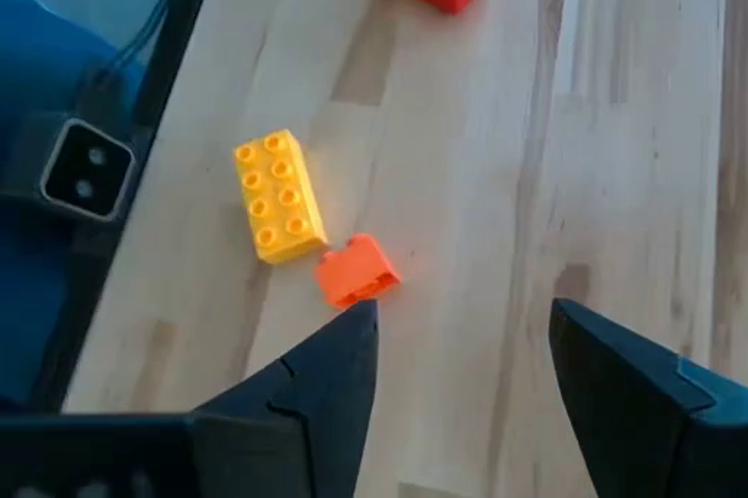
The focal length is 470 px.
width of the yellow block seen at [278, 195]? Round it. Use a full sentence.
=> The estimated width of the yellow block seen at [278, 195] is 0.03 meters.
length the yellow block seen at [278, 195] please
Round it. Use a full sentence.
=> The longest measurement of the yellow block seen at [278, 195] is around 0.07 meters.
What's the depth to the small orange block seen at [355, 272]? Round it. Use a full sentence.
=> The small orange block seen at [355, 272] has a depth from the camera of 0.22 meters.
